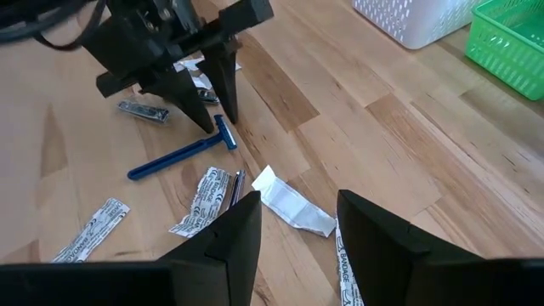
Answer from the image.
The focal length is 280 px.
Would someone who claims the green basket @ x=505, y=47 lies left of the image centre be mistaken?
a. no
b. yes
-> b
Is the long handle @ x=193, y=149 inside a full-height crop that spans from the image's left edge to the gripper?
a. no
b. yes
-> b
